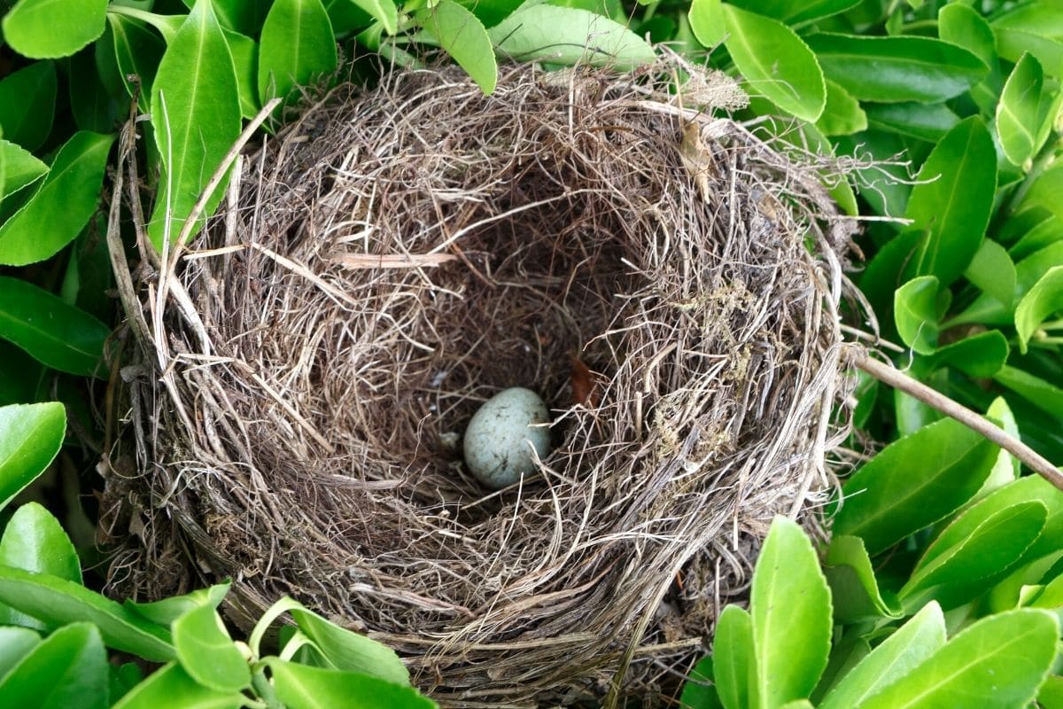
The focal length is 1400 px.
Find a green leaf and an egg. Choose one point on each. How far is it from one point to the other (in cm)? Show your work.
Green leaf: at (896, 67), depth ≈ 38.5 cm
Egg: at (506, 437), depth ≈ 39.9 cm
Gap in the image plane ≈ 14.8 cm
Depth gap = 39.9 − 38.5 = 1.4 cm
Straight-line distance = √(gap in the image plane² + depth gap²) = √(14.8² + 1.4²) = 14.9 cm
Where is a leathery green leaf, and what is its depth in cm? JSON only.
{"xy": [953, 201], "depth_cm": 37.9}
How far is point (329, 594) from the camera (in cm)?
34.0
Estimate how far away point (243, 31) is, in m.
0.351
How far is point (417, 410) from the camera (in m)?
0.420
